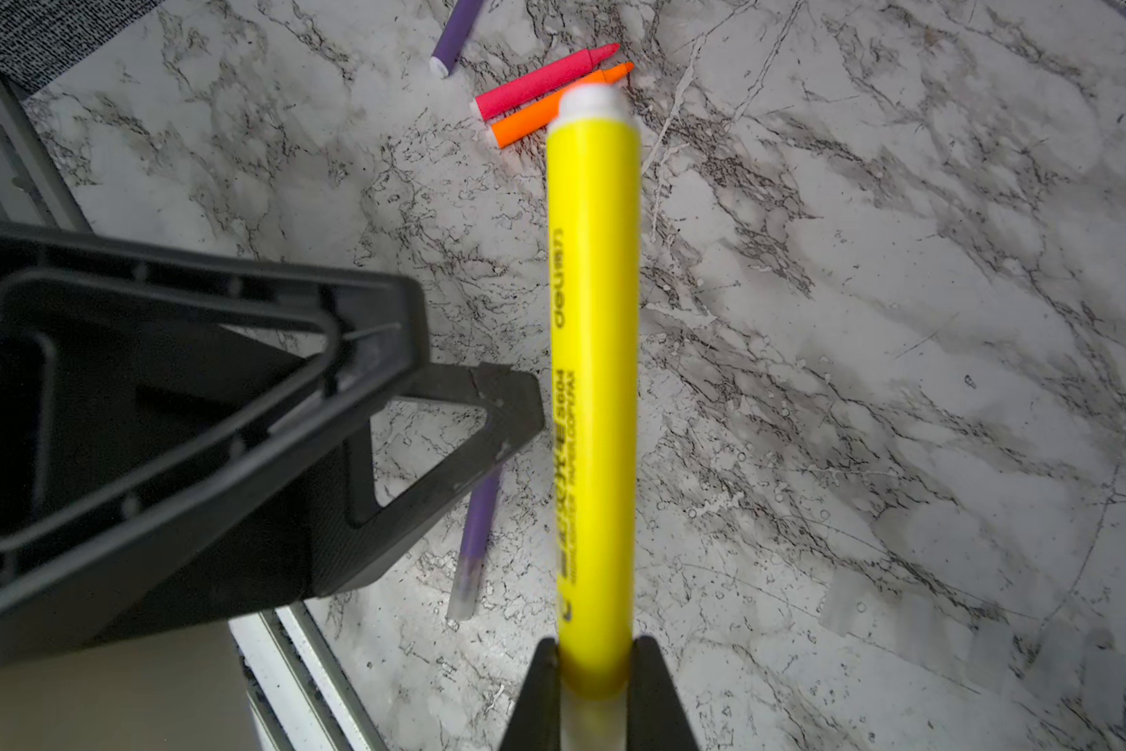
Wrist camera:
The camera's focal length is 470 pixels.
Depth of the yellow pen located at (594, 134) from the viewer, in inches? Write numbers in words. Answer: three inches
Longest visible extent of the yellow pen located at (594, 134), in inches? Write numbers in words. Answer: four inches
Need depth of the short purple pen located at (464, 592) from the camera. [inches] Write numbers in words. Answer: eleven inches
